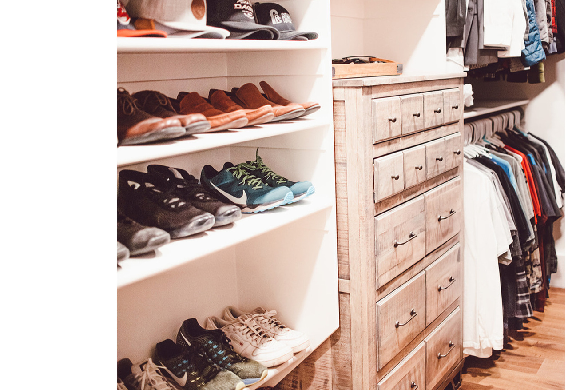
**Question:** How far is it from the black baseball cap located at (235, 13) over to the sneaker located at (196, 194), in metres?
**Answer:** It's about 0.45 metres.

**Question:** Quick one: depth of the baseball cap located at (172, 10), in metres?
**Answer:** Somewhere near 2.15 metres.

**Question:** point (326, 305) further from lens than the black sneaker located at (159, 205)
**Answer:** Yep.

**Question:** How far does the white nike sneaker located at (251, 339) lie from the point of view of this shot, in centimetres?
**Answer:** I'd estimate 251 centimetres.

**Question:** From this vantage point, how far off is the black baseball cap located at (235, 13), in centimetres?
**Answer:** Estimated at 235 centimetres.

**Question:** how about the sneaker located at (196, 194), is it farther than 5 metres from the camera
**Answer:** Nope.

